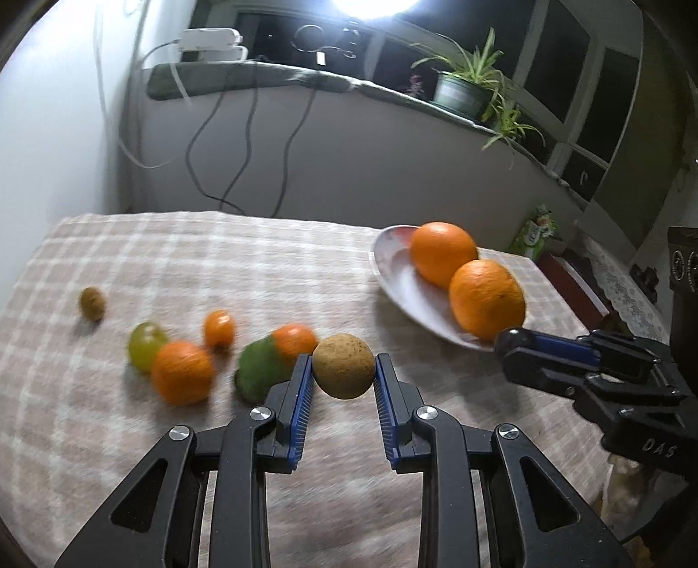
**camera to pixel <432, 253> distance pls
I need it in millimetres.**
255 mm

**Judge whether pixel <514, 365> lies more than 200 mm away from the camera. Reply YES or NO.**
NO

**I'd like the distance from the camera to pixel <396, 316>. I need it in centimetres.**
24.3 cm

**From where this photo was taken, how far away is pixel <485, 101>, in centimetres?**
53.8 cm

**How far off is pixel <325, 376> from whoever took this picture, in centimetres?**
10.4 cm

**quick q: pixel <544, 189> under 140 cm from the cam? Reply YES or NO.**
YES

